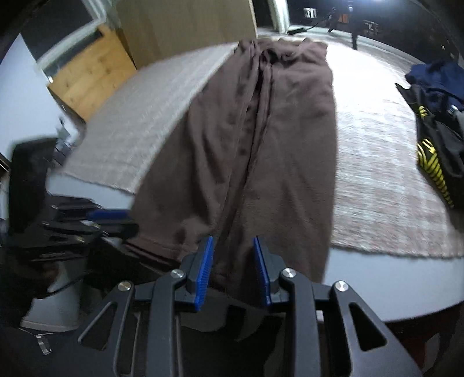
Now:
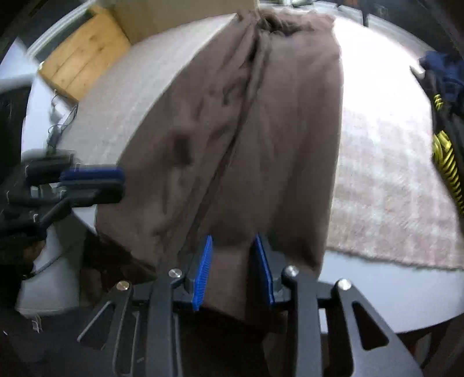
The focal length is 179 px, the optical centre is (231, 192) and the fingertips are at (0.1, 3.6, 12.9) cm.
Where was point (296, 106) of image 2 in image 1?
[299, 130]
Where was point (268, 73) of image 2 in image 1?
[274, 102]
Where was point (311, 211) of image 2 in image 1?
[315, 215]
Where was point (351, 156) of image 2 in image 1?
[344, 170]
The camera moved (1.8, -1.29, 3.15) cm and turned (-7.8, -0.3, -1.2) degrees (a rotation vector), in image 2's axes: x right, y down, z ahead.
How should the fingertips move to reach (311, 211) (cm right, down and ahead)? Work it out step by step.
Match in image 1: (315, 215)
Lens distortion: small
Corrected for the turn = (315, 215) rotated by (7.8, 0.3, 1.2) degrees = (315, 192)
Shift in y = 192 - 211 = -19 px
Pixels from centre = 192 - 192 = 0 px
Depth = (focal length * move down - pixels from centre * move ahead) / shift = (179 * (-1.29) - 0 * 3.15) / (-19) = (-230.91 - 0) / (-19) = -230.91 / (-19) = 12.2 cm
Right of the camera ≈ 5.9 cm
Down from the camera ≈ 1.4 cm
From the fingertips = (right, down, depth) - fingertips = (5.9, 1.4, 12.2) - (0.1, 3.6, 12.9) = (5.8, -2.2, -0.7) cm
Between the fingers? no
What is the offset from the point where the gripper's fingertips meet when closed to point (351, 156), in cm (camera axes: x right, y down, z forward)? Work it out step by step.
Match in image 1: (344, 170)
Lens distortion: too large to triangulate
Estimated depth ≈ 15.1 cm
Right of the camera ≈ 12.4 cm
Down from the camera ≈ -3.7 cm
From the fingertips = (right, down, depth) - fingertips = (12.4, -3.7, 15.1) - (0.1, 3.6, 12.9) = (12.3, -7.3, 2.2) cm
Between the fingers? no
